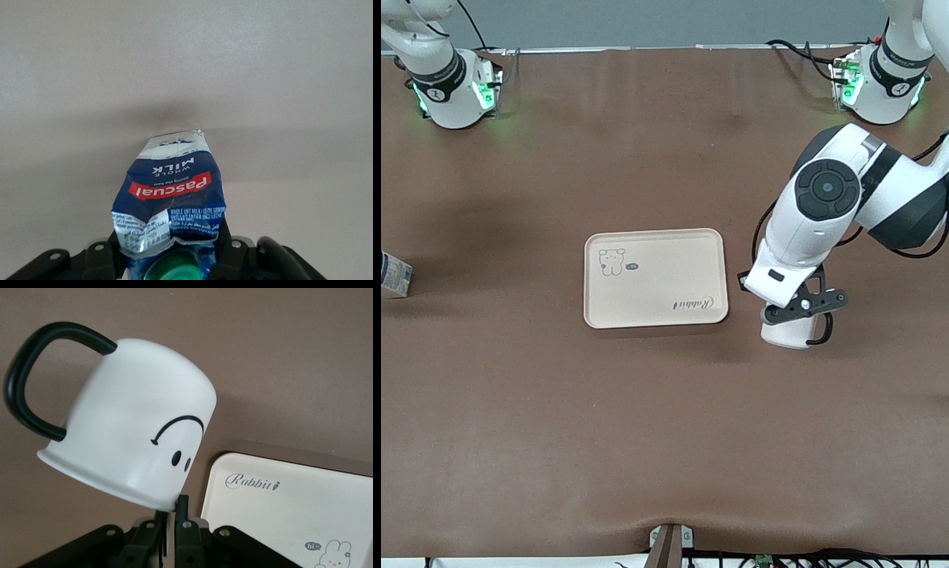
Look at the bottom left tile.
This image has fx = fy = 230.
[request] Is the cup near (131, 431) small enough across to fit a 17 cm opening? Write 1 for yes and 0 for no.
[reply] 1
[request] Would you say the tray near (291, 510) or the cup near (131, 431) is farther from the camera?
[reply] the tray
